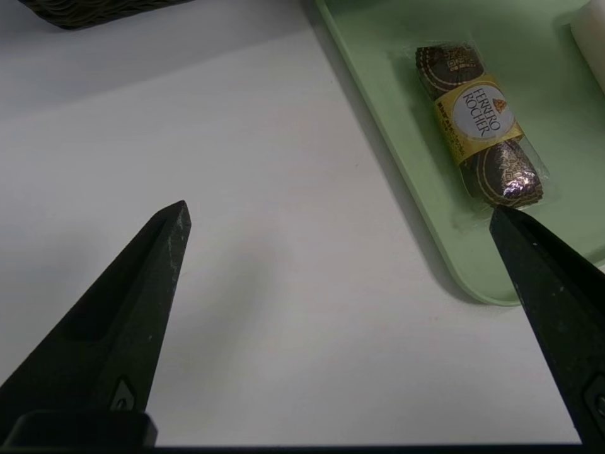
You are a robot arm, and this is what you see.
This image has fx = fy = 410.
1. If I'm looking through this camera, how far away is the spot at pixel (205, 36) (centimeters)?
27.5 cm
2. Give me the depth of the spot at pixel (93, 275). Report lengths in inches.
9.0 in
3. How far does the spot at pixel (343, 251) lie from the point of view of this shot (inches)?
9.7 in
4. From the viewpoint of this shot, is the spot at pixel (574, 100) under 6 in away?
Nope
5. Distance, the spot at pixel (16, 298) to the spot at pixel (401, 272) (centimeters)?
21.8 cm
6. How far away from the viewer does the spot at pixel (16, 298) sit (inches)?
8.8 in
